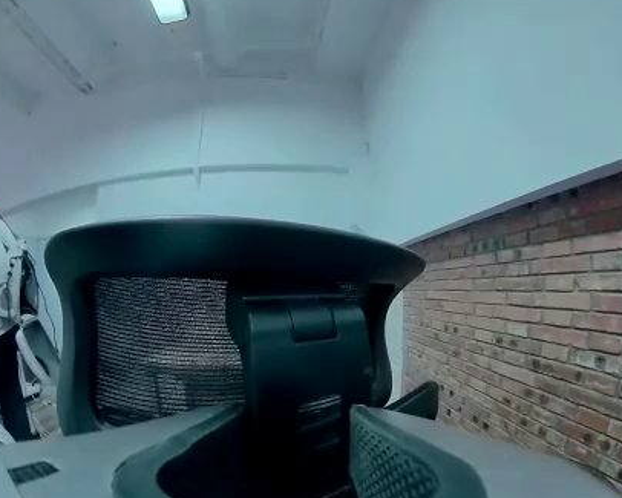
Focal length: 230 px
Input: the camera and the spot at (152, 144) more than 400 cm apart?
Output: No.
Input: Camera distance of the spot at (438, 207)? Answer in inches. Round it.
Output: Roughly 44 in from the viewpoint.
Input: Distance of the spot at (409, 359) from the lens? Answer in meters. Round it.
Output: I'd say 1.49 m.
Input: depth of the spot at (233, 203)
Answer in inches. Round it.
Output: I'd estimate 72 in.
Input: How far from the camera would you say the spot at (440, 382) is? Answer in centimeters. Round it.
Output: 112 cm or so.
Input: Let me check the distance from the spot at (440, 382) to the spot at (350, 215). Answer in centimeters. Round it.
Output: Estimated: 139 cm.
